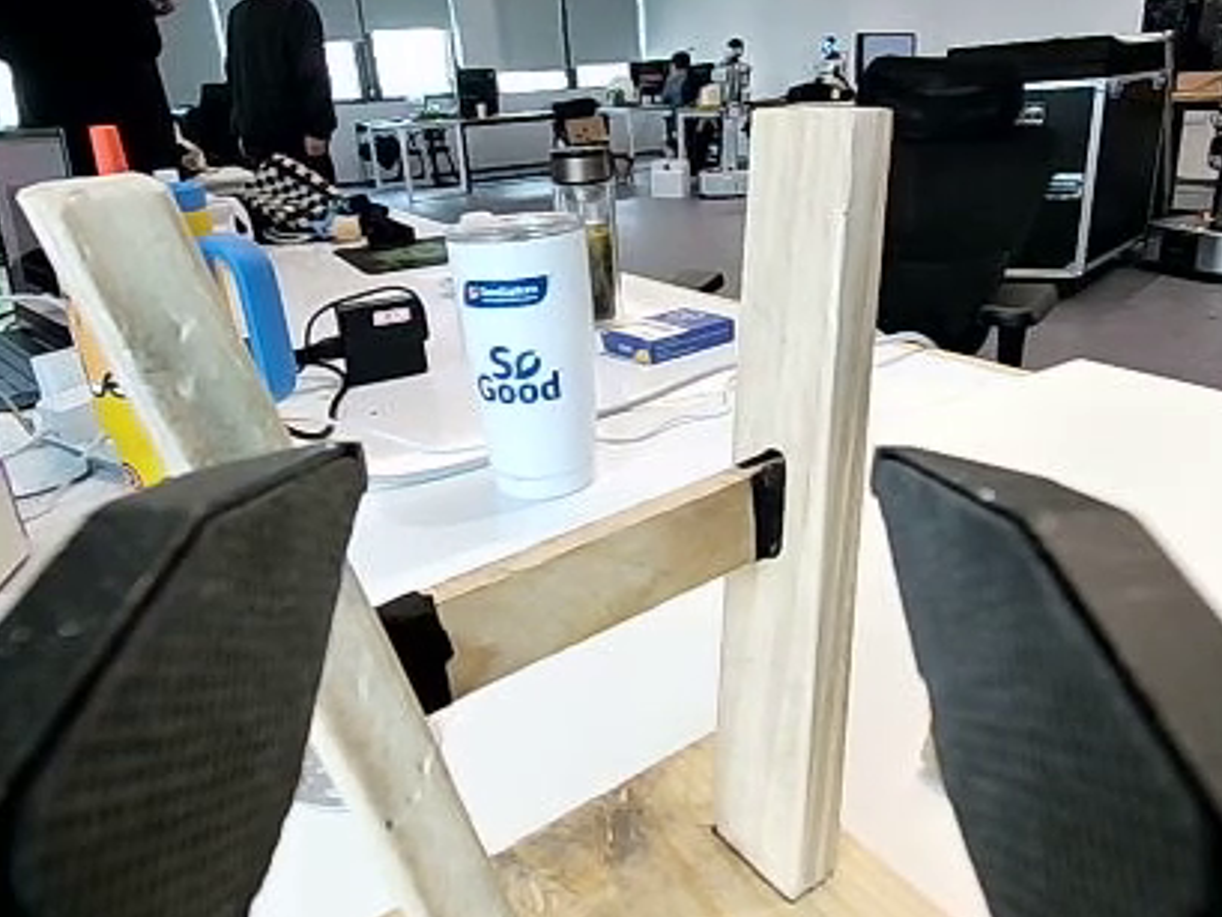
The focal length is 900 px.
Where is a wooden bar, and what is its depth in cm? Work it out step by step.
Location: (811, 276)
Endpoints: (766, 877), (824, 109)
Size in the image = sqrt((824 - 766)^2 + (877 - 109)^2) = 770 px
Real size ≈ 21.3 cm
Distance from the camera = focal length * real size / size in the image = 900 * 21.3 / 770 = 24.9 cm
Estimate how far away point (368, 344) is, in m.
0.819
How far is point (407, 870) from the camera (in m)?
0.182
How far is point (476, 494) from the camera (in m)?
0.581
